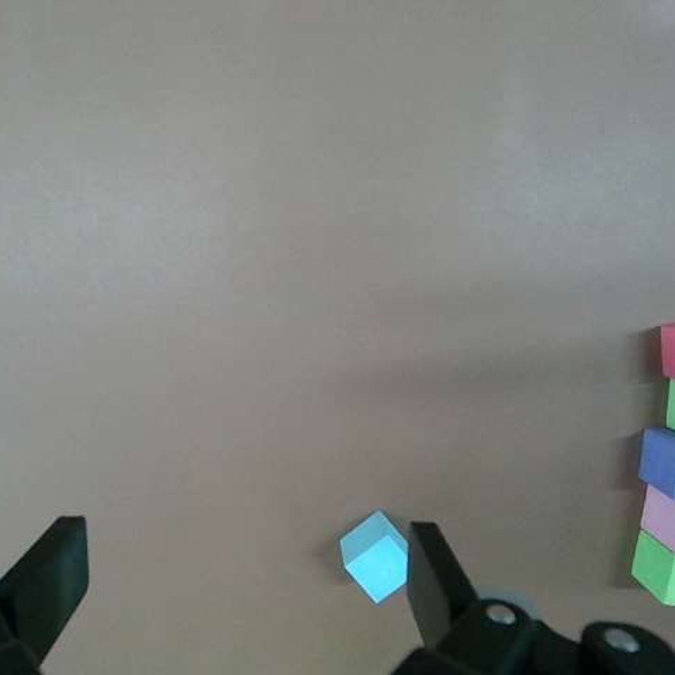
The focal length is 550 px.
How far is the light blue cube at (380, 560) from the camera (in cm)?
60.2
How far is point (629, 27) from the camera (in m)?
0.565
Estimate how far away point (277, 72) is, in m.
0.573
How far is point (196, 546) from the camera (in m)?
0.661
